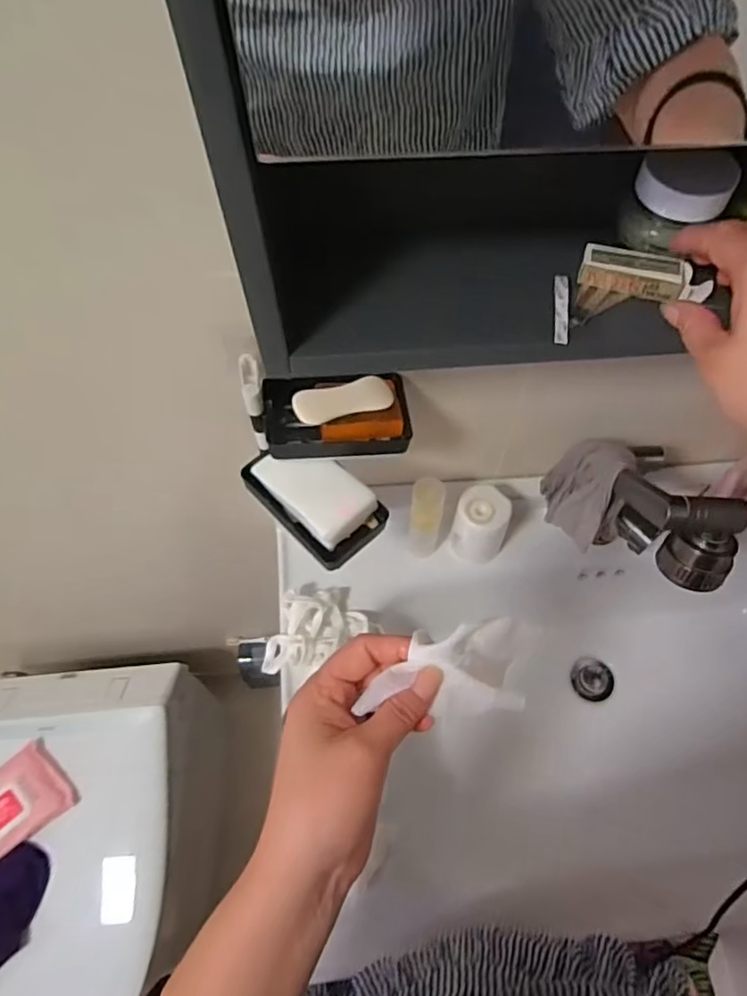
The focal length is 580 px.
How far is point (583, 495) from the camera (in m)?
0.558
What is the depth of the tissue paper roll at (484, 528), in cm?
68.2
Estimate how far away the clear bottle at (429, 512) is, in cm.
65.0
